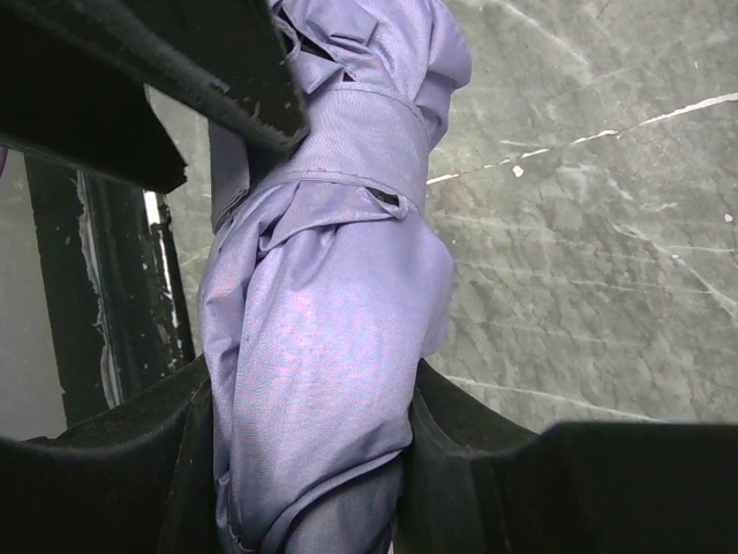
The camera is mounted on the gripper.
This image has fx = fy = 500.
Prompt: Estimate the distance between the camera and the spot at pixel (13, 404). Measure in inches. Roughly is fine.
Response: 16 in.

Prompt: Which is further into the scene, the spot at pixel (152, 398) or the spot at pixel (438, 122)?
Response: The spot at pixel (438, 122).

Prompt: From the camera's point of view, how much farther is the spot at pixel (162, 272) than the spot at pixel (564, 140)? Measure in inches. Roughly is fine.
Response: 2 in.

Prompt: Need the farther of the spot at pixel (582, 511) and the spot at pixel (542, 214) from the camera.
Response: The spot at pixel (542, 214).

